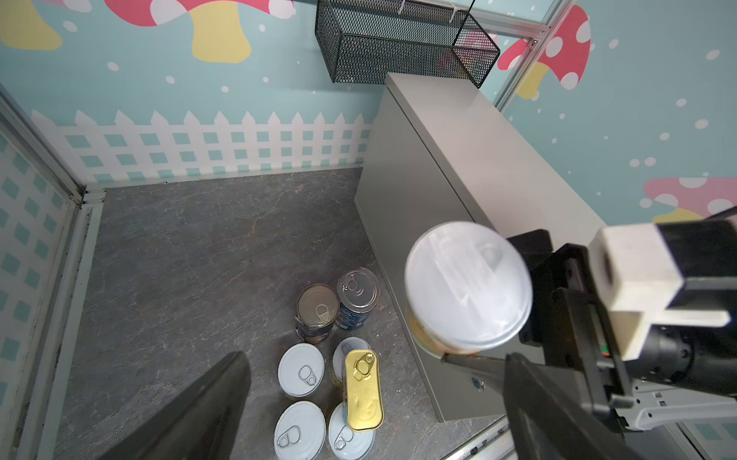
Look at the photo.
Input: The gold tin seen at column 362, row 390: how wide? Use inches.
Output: 2.2 in
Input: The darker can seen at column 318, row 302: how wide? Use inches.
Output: 2.6 in
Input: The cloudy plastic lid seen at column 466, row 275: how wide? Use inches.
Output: 3.1 in
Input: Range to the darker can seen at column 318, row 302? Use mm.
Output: 459 mm
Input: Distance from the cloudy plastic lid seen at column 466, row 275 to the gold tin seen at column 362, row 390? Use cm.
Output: 32.3 cm
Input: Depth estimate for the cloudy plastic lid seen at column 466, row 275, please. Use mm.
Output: 159 mm
